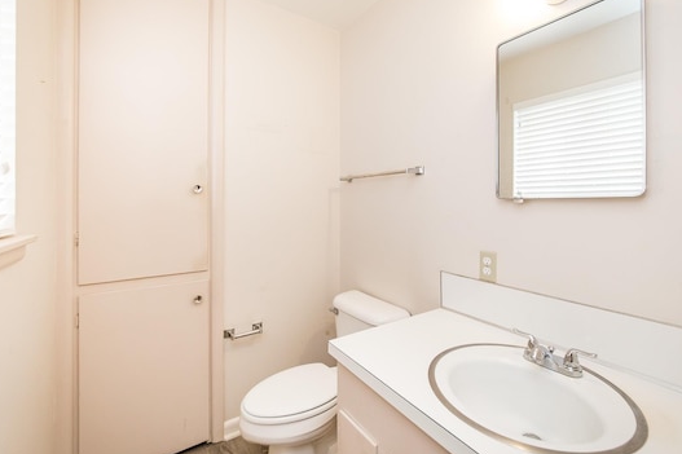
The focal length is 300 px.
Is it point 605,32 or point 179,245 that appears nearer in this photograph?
point 605,32

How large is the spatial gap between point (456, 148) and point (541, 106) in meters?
0.34

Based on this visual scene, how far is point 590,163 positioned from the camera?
2.76 feet

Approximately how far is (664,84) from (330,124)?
1.57 metres

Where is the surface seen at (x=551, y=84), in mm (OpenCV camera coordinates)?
(693, -466, 927)

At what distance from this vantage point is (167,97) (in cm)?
150

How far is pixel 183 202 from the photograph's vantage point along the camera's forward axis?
1557 millimetres

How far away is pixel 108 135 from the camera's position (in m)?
1.39

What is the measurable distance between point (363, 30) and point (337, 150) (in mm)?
720

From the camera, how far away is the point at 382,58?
5.30 feet

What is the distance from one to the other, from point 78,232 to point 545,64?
1906mm

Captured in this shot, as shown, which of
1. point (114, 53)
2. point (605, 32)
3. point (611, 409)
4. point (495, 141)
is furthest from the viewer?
point (114, 53)

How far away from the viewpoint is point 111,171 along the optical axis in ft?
4.61

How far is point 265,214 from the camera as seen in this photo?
1.78 m

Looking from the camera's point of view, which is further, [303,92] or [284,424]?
[303,92]

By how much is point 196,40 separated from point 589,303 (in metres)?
1.99

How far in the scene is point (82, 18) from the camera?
1.33 meters

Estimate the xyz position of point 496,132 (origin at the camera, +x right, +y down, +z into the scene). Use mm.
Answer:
(583, -353, 1078)

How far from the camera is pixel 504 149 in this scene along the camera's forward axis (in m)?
1.06

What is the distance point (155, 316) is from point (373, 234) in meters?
1.14

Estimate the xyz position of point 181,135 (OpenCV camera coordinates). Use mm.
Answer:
(-763, -451, 1535)

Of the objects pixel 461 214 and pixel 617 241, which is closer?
pixel 617 241

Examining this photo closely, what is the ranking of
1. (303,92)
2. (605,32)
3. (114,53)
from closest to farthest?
(605,32) → (114,53) → (303,92)
